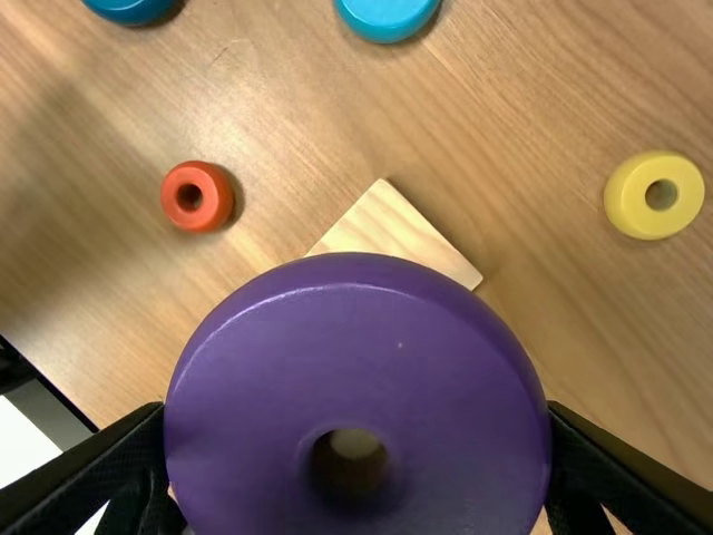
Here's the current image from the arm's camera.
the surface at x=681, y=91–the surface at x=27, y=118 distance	395 mm.
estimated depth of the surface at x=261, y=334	74 mm.
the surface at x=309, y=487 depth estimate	81 mm.
